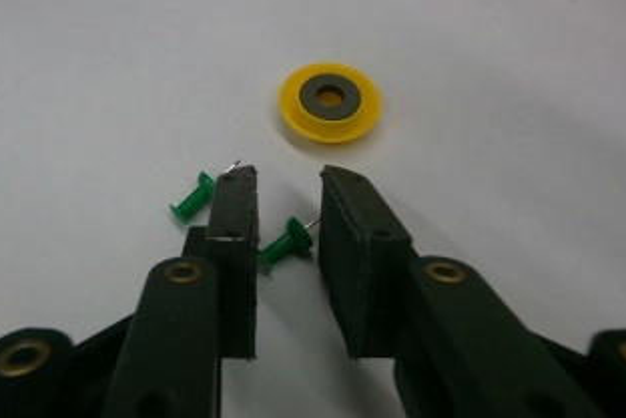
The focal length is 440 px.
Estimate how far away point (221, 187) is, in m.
0.09
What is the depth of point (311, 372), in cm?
9.5
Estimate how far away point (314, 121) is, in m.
0.12
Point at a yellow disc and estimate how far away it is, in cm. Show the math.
Pixel: (332, 105)
Edges: (279, 102), (380, 102)
Apparent span = 380 − 279 = 101 px
Real span ≈ 2.9 cm
Depth = focal length × real span ÷ apparent span = 440 × 2.9 ÷ 101 = 12.6 cm
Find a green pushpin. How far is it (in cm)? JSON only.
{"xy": [291, 242], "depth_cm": 10.9}
